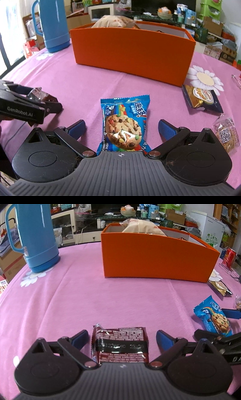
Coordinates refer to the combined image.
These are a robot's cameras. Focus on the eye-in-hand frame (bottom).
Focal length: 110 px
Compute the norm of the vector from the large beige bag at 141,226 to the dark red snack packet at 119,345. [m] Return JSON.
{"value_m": 0.231}
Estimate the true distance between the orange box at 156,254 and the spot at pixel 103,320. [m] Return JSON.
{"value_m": 0.164}
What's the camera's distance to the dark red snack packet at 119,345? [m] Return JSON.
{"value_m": 0.114}
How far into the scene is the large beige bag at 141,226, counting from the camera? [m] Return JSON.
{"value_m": 0.200}
